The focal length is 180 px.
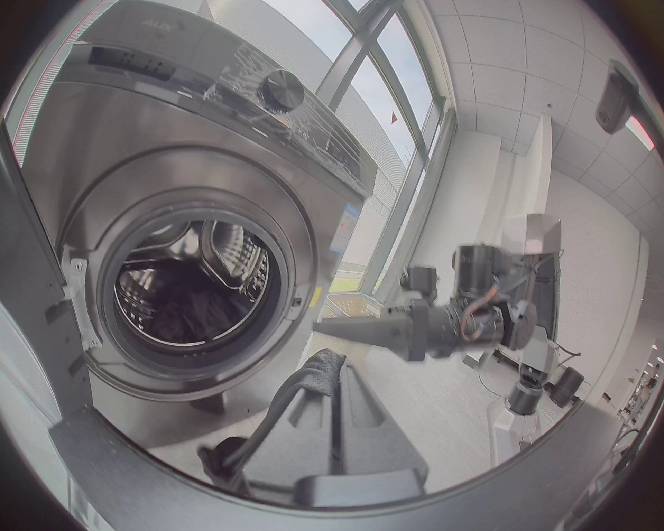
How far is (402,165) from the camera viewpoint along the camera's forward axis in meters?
1.793

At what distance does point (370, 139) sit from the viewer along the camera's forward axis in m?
1.239

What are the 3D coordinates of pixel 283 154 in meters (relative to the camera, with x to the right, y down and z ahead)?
(-0.068, -0.158, 0.227)

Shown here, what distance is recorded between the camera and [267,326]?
36.6 cm

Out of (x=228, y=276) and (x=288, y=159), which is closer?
(x=288, y=159)

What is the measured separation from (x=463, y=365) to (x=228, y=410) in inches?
75.19

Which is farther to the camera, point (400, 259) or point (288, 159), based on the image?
point (400, 259)

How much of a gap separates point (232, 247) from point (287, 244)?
13.10 inches

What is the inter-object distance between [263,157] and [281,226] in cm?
11.5

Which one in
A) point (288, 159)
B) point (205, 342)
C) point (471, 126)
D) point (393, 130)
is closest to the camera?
point (288, 159)

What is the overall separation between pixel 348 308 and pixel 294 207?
865 mm

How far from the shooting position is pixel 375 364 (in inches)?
39.96

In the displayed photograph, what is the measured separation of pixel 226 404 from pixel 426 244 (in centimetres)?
245.0

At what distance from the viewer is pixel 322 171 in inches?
11.27

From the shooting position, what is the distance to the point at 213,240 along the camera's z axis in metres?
0.469

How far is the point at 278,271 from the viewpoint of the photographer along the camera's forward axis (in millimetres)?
329

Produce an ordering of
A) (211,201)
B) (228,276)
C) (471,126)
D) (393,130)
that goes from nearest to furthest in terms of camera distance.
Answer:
1. (211,201)
2. (228,276)
3. (393,130)
4. (471,126)

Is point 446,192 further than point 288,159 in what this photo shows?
Yes

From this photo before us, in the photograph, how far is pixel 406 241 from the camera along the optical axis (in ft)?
6.918

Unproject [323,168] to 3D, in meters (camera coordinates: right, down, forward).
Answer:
(-0.014, -0.166, 0.285)

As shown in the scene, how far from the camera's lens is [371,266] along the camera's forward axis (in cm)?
212.6

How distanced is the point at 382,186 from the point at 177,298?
1.798m

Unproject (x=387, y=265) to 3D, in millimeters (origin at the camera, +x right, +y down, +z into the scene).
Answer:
(702, 2, 2210)
